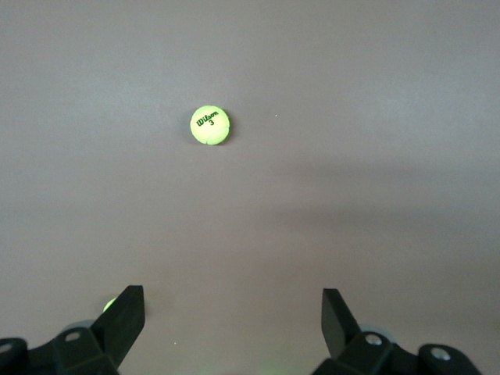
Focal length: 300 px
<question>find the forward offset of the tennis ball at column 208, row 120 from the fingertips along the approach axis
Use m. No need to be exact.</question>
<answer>0.36</answer>
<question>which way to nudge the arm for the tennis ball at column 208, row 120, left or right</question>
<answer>left</answer>
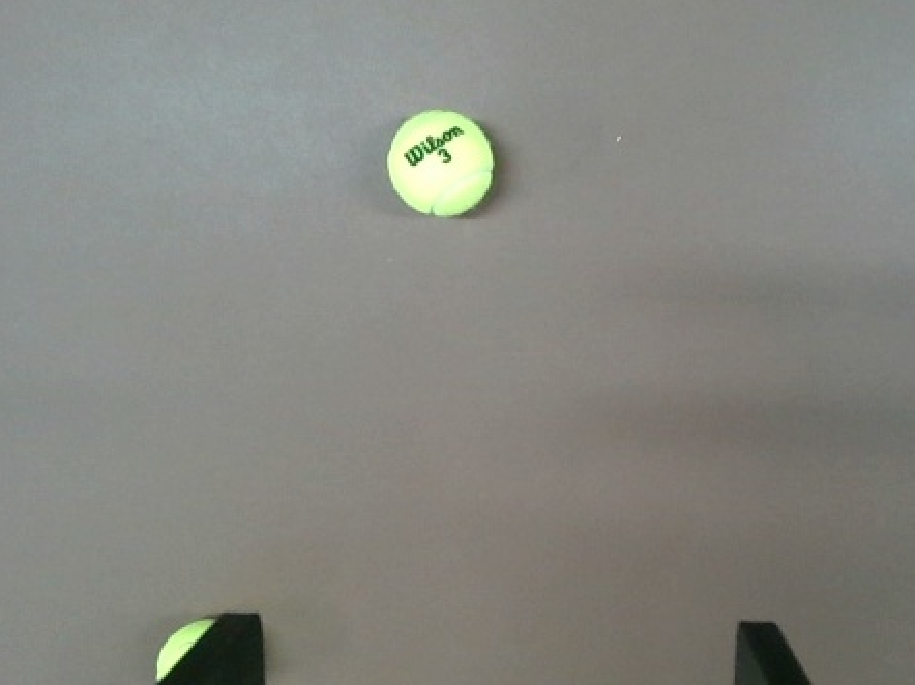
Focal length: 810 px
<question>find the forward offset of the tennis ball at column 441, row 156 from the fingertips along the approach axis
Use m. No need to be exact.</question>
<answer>0.35</answer>
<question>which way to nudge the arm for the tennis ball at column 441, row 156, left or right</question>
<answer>left</answer>
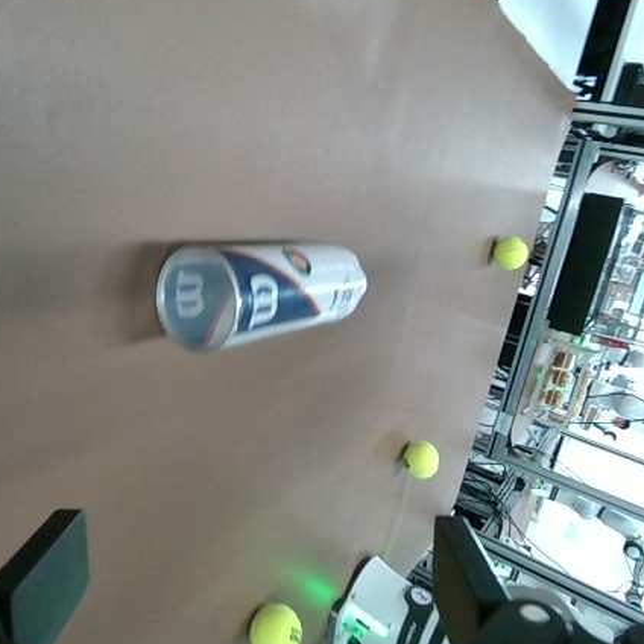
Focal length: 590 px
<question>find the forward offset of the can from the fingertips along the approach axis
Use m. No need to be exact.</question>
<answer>0.28</answer>
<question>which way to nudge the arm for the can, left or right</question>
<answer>left</answer>
